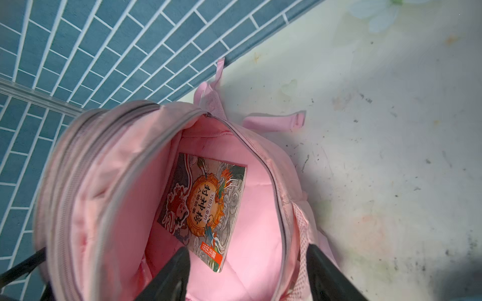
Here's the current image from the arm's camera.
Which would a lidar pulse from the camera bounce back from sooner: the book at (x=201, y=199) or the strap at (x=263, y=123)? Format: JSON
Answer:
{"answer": "the book"}
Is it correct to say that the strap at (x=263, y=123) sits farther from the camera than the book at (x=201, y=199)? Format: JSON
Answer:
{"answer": "yes"}
